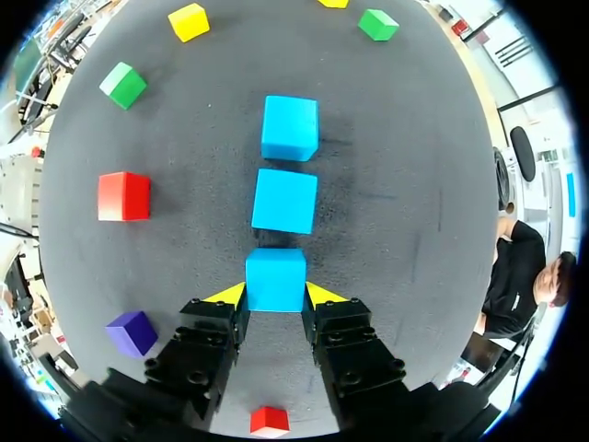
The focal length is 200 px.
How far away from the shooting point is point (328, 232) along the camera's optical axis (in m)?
0.126

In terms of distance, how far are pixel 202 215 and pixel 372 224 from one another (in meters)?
0.117

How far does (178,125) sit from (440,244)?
0.791 ft

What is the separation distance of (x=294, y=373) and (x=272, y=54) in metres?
0.270

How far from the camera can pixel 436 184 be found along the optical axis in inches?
5.22

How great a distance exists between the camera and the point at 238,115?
0.396ft

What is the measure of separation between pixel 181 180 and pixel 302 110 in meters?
0.089

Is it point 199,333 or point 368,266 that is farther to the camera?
point 368,266

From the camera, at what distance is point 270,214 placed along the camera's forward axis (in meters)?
0.094

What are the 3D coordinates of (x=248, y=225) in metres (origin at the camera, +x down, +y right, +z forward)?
(0.007, -0.021, 0.122)

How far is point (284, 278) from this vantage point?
95 millimetres

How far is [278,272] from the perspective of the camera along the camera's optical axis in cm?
9.4

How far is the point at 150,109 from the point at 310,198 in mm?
147

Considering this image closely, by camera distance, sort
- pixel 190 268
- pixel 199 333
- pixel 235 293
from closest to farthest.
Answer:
1. pixel 199 333
2. pixel 235 293
3. pixel 190 268

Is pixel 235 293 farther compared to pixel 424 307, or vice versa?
pixel 424 307

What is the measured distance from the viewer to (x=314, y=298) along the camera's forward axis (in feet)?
0.271

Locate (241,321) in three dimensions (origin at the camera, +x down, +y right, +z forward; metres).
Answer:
(0.050, -0.019, 0.080)

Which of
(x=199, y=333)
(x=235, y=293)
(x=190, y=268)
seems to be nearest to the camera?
(x=199, y=333)

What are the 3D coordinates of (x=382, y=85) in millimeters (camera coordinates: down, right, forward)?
(-116, 90, 128)

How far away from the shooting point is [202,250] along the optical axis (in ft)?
0.394

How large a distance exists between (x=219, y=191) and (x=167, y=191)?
4.0cm

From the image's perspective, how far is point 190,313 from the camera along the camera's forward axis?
0.065m

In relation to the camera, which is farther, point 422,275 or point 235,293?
point 422,275
